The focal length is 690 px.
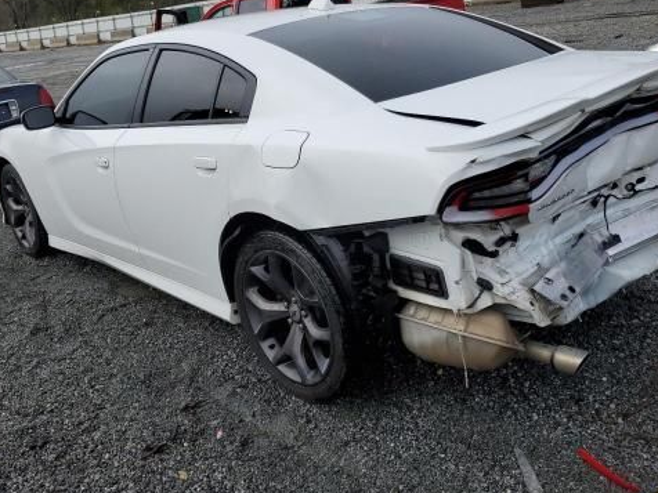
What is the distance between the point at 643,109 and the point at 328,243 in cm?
134

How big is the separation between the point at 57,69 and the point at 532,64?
22.4m

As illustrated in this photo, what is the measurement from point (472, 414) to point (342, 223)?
1.00 meters

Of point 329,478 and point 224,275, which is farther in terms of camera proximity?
point 224,275

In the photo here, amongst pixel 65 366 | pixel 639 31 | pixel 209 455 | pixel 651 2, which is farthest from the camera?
pixel 651 2

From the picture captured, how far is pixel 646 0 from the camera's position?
16910 millimetres

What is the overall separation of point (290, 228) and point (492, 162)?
0.94 meters

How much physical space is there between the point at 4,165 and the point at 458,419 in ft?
13.3

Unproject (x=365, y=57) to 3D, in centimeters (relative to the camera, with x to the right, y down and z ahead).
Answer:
(16, -83, 303)

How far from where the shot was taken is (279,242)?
280 centimetres

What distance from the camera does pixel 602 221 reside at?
2662 mm

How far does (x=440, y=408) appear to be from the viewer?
293cm

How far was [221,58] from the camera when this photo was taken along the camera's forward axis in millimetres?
3153

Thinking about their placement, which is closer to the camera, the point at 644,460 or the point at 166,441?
the point at 644,460

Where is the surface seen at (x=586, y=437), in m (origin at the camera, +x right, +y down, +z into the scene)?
(0.96, 0.71, 2.63)

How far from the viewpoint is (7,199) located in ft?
17.6

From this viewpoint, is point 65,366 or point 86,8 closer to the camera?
point 65,366

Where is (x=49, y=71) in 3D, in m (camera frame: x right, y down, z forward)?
(-9.26, -5.80, 22.57)

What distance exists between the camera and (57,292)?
15.3ft

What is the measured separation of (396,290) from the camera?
260 cm

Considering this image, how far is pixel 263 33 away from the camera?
3222 mm

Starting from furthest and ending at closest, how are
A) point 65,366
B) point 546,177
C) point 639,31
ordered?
point 639,31
point 65,366
point 546,177

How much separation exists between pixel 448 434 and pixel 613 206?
110cm
